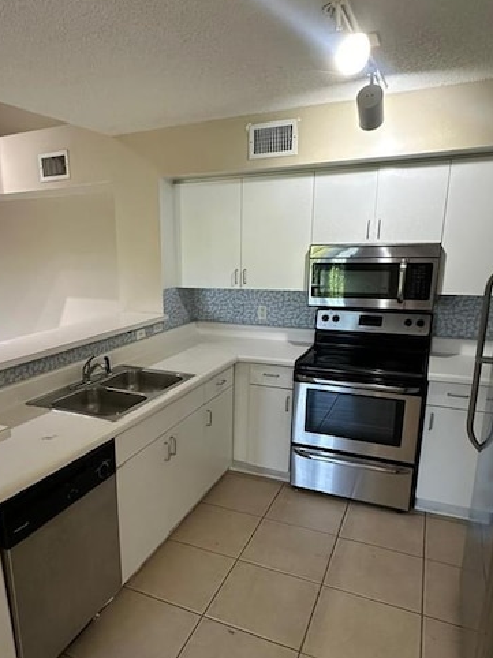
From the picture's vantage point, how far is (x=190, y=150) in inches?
123

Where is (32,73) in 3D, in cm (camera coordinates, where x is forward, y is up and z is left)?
(207, 114, 97)

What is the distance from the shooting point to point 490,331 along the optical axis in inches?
127

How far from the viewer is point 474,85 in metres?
2.64

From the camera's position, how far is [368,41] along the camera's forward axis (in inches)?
67.7

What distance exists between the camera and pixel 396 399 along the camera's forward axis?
2.83m

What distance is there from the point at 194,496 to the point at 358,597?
3.44 ft

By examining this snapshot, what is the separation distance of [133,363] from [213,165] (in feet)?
4.55

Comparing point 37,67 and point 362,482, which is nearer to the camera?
point 37,67

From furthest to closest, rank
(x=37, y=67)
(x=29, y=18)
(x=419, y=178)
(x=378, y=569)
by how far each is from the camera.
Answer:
(x=419, y=178) > (x=378, y=569) > (x=37, y=67) > (x=29, y=18)

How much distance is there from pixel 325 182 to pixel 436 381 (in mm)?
1377

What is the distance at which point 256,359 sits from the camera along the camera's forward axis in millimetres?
3189

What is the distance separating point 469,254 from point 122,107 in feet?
6.98

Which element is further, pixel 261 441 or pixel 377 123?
pixel 261 441

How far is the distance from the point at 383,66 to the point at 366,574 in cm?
245

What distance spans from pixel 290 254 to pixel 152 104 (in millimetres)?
1251

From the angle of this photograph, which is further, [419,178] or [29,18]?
[419,178]

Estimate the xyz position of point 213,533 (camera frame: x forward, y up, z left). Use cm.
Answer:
(265, -121, 21)

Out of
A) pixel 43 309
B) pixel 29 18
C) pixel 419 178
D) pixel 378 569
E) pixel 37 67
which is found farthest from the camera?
pixel 43 309

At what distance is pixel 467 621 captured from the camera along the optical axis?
1.94 metres

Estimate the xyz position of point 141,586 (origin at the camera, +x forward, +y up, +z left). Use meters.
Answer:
(2.20, -1.30, 0.54)

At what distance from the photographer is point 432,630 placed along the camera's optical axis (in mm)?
2102

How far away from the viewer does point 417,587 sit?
7.75 ft
